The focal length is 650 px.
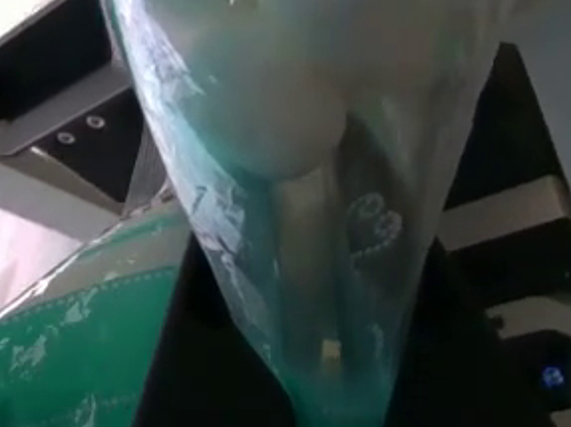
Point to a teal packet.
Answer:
(299, 44)

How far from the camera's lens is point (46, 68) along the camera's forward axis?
0.258m

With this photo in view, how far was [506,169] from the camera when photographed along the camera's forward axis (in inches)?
26.62

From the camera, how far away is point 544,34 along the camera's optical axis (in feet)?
5.429

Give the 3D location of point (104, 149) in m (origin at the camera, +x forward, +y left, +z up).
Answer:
(0.282, 0.080, 0.028)

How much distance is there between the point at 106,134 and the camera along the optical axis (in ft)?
0.900

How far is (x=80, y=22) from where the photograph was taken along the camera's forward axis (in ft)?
0.809

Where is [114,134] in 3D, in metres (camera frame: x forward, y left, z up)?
(0.276, 0.074, 0.034)

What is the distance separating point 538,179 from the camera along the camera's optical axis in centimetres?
65.3

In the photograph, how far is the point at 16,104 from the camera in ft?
0.869

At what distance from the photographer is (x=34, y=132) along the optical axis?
26.2 centimetres
